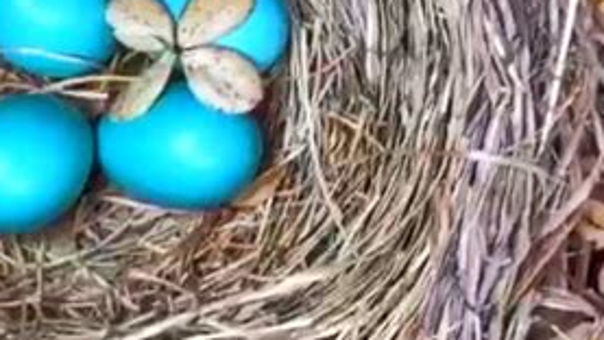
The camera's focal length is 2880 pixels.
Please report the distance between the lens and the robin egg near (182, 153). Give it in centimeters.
49.9 cm
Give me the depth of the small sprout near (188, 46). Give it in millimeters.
504 mm
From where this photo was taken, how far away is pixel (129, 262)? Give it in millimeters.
521 mm
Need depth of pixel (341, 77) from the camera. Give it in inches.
20.4 in
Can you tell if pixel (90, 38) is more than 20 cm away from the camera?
Yes
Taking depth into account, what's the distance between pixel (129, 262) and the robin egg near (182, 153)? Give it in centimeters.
3.2 cm
